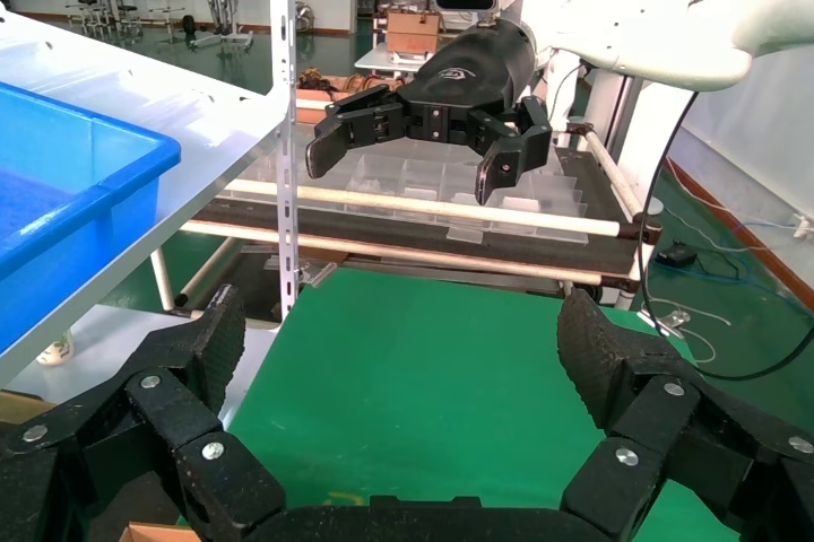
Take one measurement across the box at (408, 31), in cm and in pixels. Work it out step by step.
True size ≈ 28.2 cm
Endpoints: (387, 31), (437, 33)
Size in pixels = √((437 - 387)² + (33 - 31)²) = 50 px
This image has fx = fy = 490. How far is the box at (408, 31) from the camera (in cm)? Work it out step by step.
Distance = focal length · true size / size in pixels = 490 · 28.2 / 50 = 276.4 cm
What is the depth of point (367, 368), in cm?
62.9
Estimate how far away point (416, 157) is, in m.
1.155
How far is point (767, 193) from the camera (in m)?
2.433
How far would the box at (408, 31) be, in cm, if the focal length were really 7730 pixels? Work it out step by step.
Distance = focal length · true size / size in pixels = 7730 · 28.2 / 50 = 4359.7 cm
